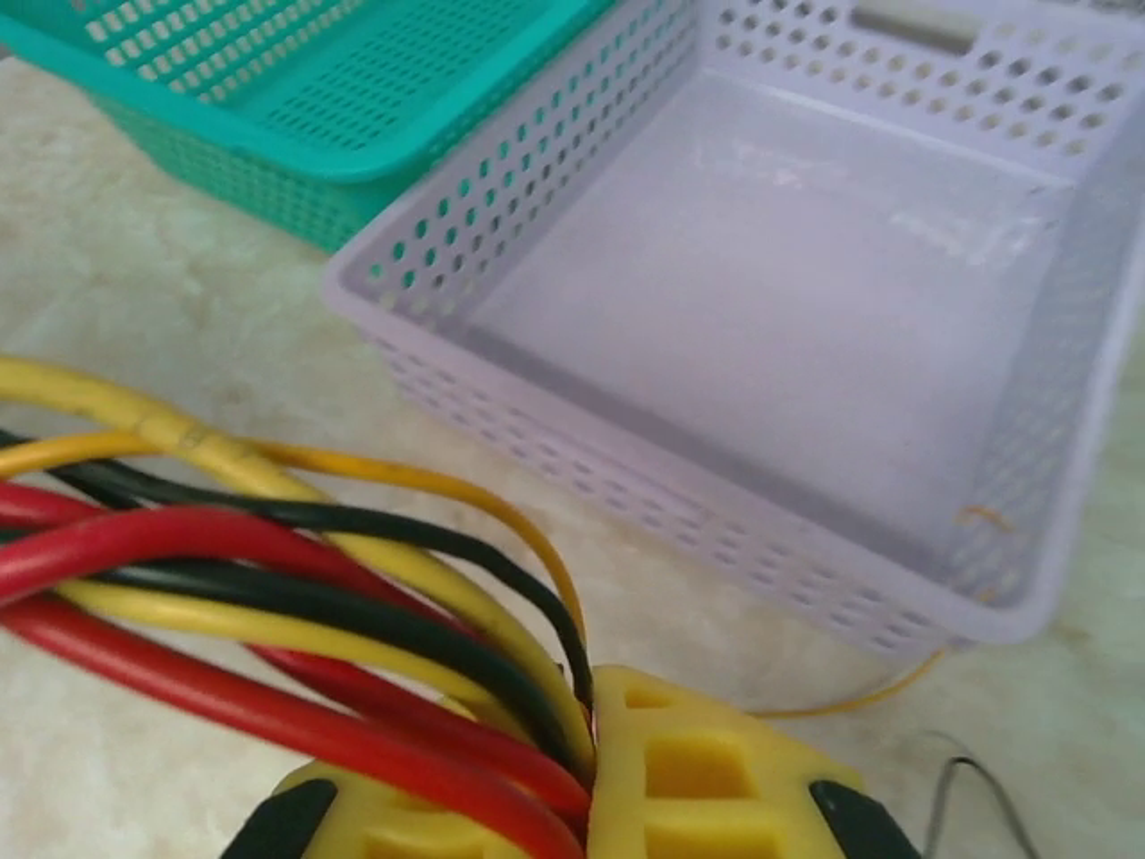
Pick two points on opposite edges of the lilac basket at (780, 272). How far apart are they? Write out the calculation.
Physical size ≈ 26.1 cm
Edges: (362, 329), (1131, 329)
Apparent size = 1131 - 362 = 769 px
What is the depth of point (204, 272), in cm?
37.3
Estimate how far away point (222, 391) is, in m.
0.331
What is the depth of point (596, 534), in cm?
28.8
